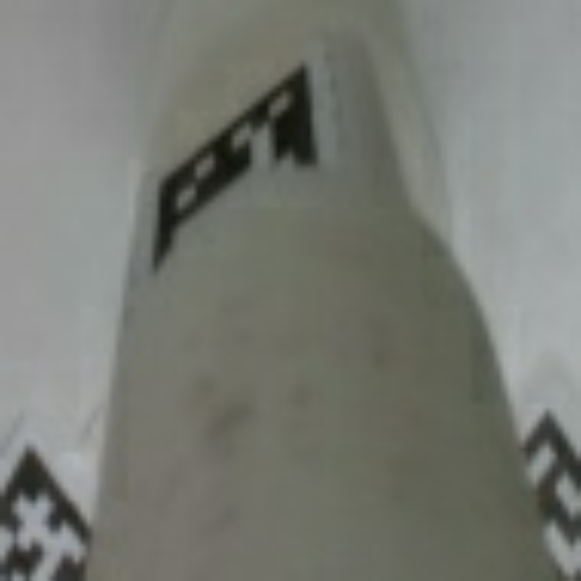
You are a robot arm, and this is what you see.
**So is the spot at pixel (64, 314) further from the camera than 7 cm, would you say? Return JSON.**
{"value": true}

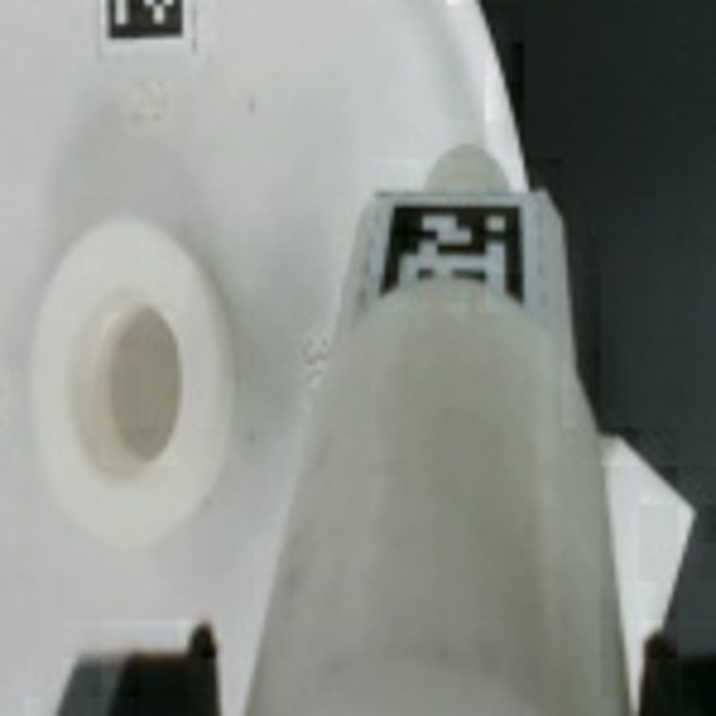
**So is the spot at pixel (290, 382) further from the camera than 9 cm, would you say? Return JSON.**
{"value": true}

